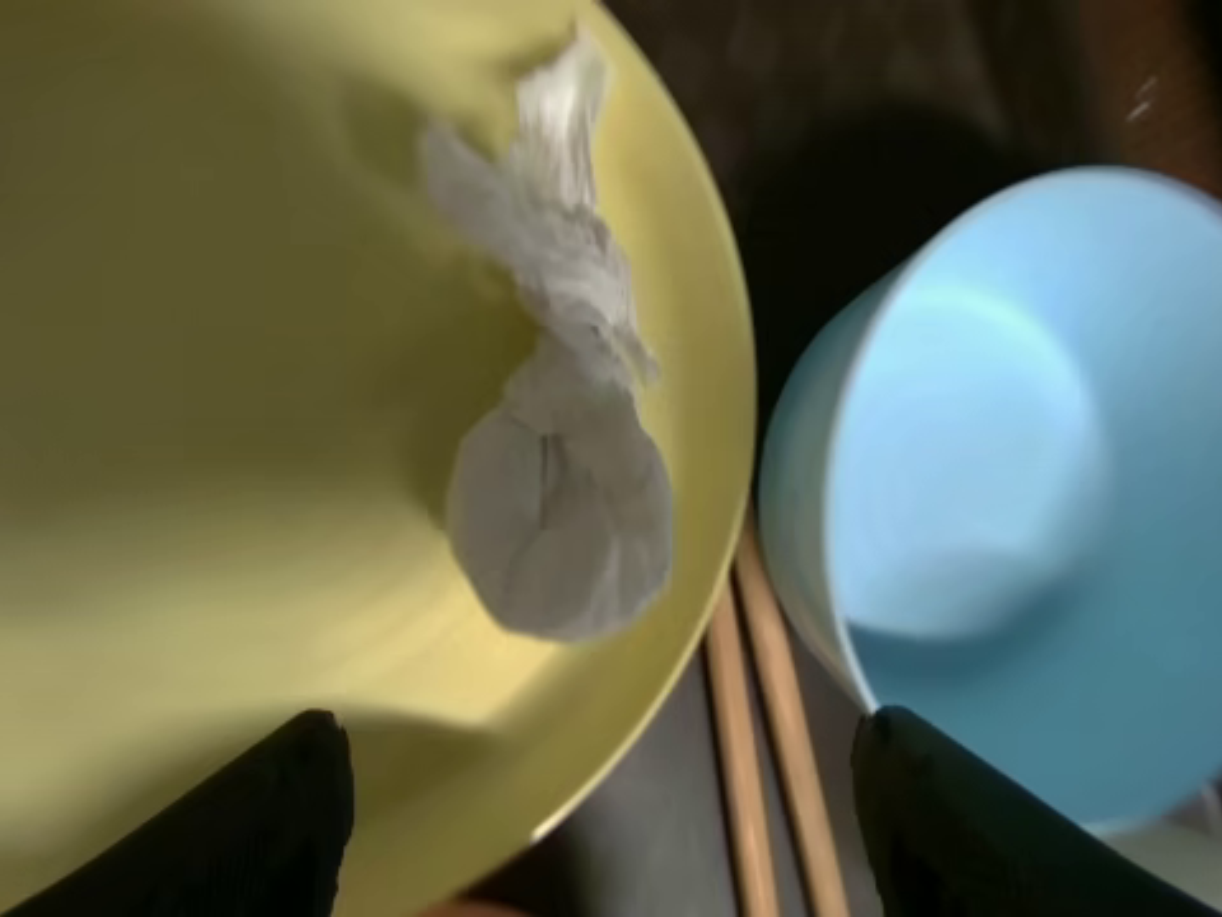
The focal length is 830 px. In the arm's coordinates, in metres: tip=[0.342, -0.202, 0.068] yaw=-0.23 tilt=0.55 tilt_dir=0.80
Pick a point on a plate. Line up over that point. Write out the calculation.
Plate: pixel (151, 340)
Where the gripper would land: (486, 633)
Gap right in the picture ≈ -0.060 m
Gap up in the picture ≈ 0.055 m
Picture right, in the arm's axes = (cos(yaw), sin(yaw)) = (cos(-0.23), sin(-0.23)) = (0.974, -0.228)
Picture up, in the arm's axes = (-sin(yaw), cos(yaw)) = (0.228, 0.974)
Move = gap right × picture right + gap up × picture up = -0.060 × (0.974, -0.228) + 0.055 × (0.228, 0.974) = (-0.046, 0.067) m
Goal = tip + move = (0.342, -0.202) + (-0.046, 0.067) = (0.296, -0.135) m
Length of the move = √((-0.046)² + 0.067²) = 0.081 m
Lined up to begin with (within 0.02 m)? 0.081 ≥ 0.02, so no
